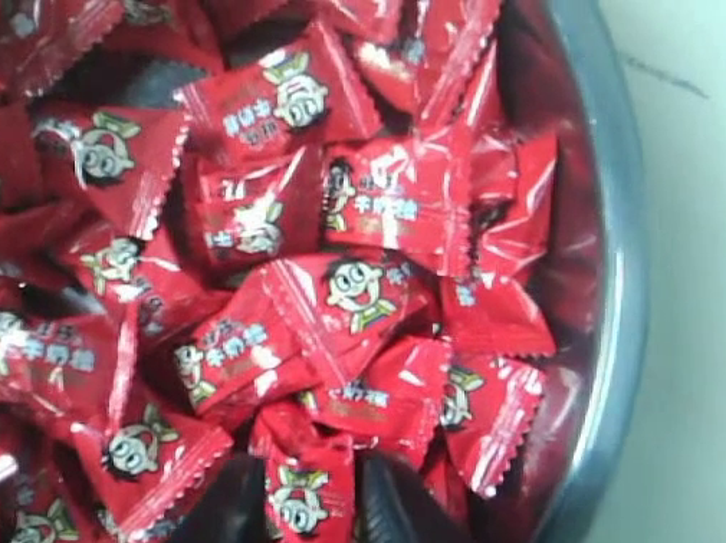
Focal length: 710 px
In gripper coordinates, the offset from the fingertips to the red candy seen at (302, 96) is 0 cm to the left, 6 cm up and 6 cm forward.
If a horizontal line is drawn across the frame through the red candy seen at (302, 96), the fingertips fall below it.
